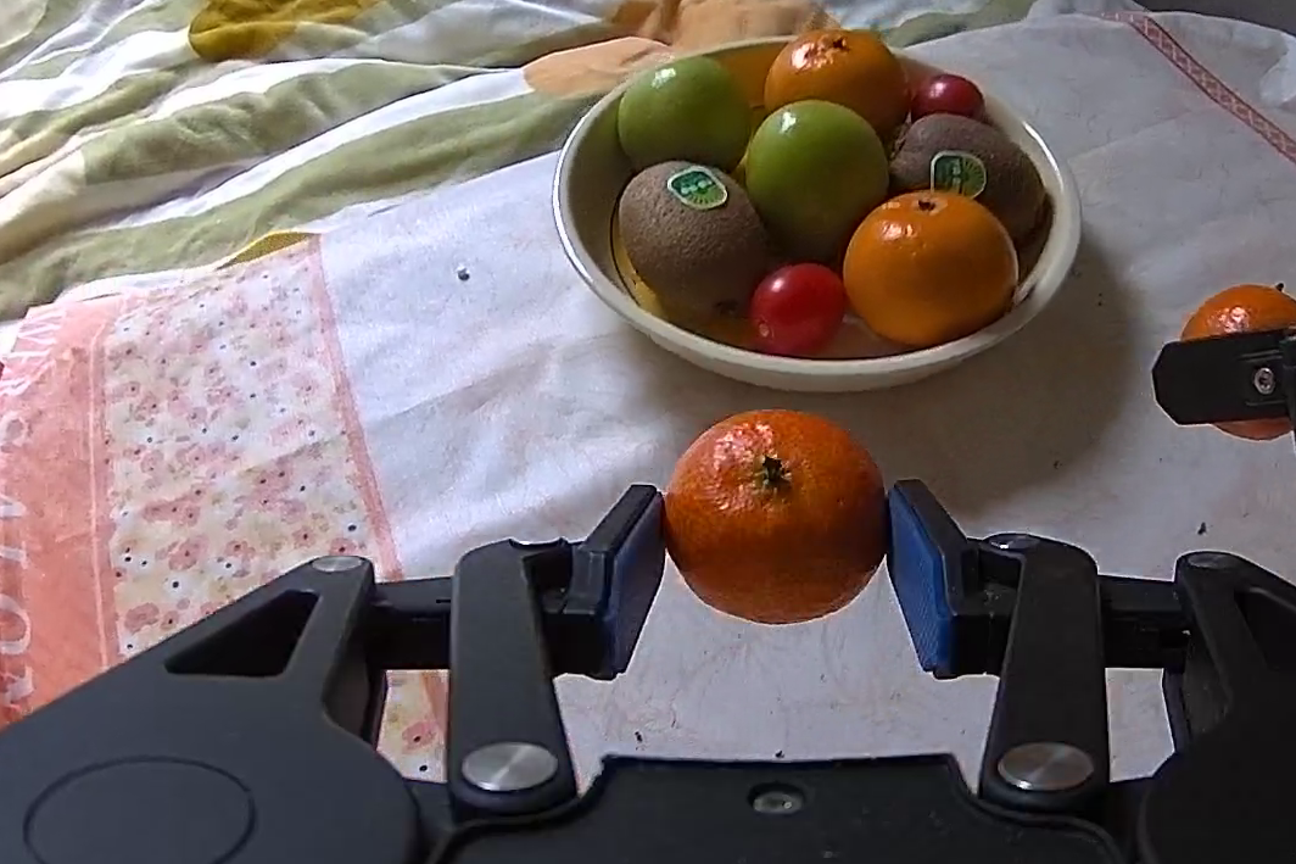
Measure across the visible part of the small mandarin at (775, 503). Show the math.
True size ~ 3.6 cm
Opposite edges: (775, 410), (775, 624)
Size in the image = 624 - 410 = 214 px
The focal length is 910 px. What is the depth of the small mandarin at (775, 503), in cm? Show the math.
Distance from the camera = focal length * true size / size in the image = 910 * 3.6 / 214 = 15.3 cm
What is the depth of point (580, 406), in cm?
30.8
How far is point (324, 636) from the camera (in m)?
0.079
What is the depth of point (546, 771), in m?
0.061
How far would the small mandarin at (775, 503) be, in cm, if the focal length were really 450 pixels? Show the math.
Distance from the camera = focal length * true size / size in the image = 450 * 3.6 / 214 = 7.6 cm
